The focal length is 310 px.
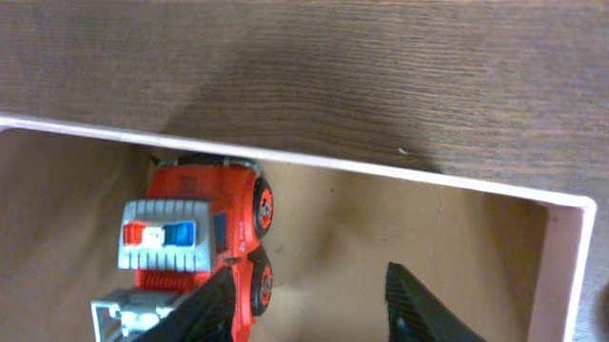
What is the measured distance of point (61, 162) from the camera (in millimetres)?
213

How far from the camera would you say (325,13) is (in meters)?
0.18

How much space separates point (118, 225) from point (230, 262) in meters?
0.11

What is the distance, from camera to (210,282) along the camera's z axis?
0.259 feet

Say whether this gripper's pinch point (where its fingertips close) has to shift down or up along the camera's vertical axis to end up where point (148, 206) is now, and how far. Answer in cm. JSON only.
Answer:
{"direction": "up", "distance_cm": 1.9}

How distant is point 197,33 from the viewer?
19.6cm

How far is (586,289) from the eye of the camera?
0.17 meters

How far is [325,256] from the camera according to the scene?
189 mm

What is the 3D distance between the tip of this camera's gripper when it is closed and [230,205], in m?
0.06

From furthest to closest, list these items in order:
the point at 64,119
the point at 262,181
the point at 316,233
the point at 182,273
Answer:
1. the point at 64,119
2. the point at 316,233
3. the point at 262,181
4. the point at 182,273

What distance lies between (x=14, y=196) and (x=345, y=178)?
232mm

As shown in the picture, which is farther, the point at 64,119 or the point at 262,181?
the point at 64,119

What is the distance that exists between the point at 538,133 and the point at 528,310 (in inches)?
3.98

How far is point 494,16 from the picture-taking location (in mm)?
174

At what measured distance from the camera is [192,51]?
197 mm

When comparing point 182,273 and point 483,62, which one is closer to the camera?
point 182,273

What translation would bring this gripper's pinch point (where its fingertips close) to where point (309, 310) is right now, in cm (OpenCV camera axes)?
(0.5, 5.2, 9.5)

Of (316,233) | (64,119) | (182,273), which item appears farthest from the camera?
(64,119)

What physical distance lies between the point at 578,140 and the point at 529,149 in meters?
0.03

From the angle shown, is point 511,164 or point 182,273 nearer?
point 182,273

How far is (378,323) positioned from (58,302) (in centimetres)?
21.8

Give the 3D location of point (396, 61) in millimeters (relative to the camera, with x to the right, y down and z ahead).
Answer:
(56, -64, 181)

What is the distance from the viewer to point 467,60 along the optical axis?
0.578ft

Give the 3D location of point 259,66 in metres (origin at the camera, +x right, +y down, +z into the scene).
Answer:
(-0.026, -0.064, 0.191)

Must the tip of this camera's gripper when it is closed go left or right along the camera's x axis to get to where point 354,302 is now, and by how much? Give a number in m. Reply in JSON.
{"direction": "right", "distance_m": 0.032}

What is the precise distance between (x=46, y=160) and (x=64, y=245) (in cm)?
6.1

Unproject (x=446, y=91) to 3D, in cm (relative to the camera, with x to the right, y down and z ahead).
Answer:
(8.4, -4.5, 17.8)
